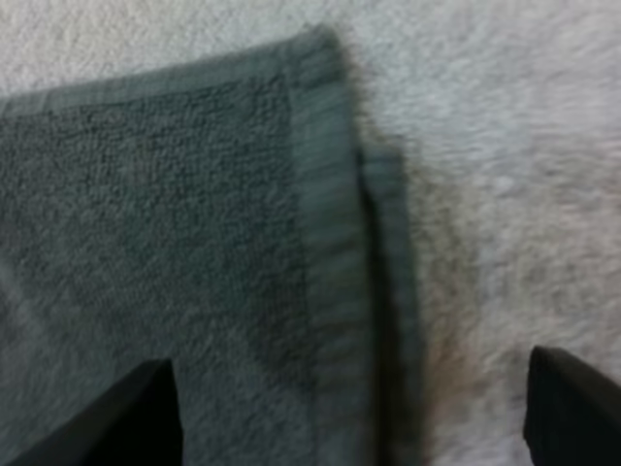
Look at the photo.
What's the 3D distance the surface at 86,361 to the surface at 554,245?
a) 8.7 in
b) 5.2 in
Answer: b) 5.2 in
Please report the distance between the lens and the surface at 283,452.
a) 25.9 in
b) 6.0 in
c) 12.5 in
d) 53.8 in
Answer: b) 6.0 in
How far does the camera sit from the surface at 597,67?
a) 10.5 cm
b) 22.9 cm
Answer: a) 10.5 cm
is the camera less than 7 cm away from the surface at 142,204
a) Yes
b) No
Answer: b) No
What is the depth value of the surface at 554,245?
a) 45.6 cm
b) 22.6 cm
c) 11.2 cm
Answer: c) 11.2 cm
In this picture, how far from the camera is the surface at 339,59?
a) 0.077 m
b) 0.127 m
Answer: b) 0.127 m
